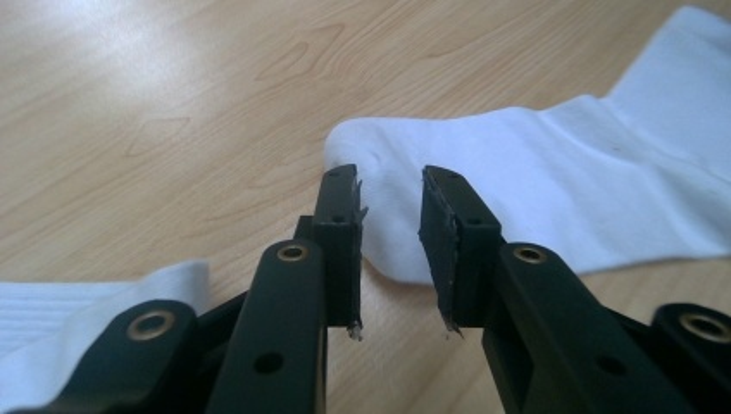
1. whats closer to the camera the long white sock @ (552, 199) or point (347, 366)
Point (347, 366)
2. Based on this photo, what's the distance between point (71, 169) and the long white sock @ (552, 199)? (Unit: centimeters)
Around 20.8 cm
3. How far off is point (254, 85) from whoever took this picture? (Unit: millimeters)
Around 186 mm
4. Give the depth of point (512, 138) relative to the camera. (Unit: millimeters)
Around 178 mm
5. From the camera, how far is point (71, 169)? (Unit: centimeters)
Around 15.9 cm
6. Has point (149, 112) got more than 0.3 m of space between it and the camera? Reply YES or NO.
NO
